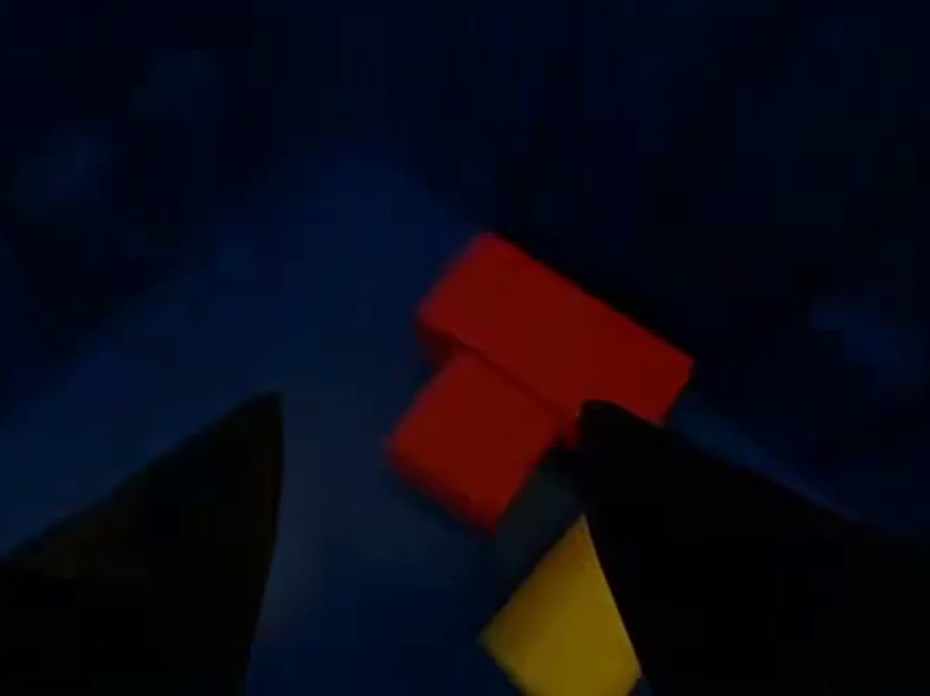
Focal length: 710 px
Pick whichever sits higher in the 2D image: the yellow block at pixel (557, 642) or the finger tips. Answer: the finger tips
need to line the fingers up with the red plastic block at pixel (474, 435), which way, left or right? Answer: right
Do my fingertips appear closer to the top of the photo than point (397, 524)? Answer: yes
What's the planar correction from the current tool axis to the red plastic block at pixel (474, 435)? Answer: right by 15 millimeters, then down by 29 millimeters
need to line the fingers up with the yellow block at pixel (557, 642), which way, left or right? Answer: right
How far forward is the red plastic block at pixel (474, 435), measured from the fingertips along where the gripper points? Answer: 45 millimeters
